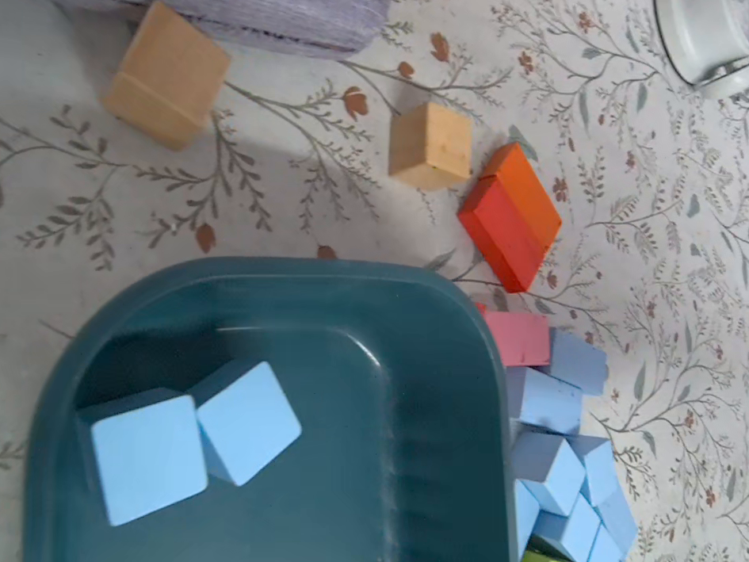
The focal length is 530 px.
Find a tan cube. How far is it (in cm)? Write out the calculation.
Pixel: (170, 74)
Opposite edges: (142, 130), (198, 30)
Span in pixels = √((198 − 142)² + (130 − 30)²) = 115 px
Real span ≈ 3.8 cm
Depth = focal length × real span / span in pixels = 530 × 3.8 / 115 = 17.5 cm
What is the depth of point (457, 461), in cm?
22.8
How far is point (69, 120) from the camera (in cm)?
18.3
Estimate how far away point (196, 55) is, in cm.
18.0
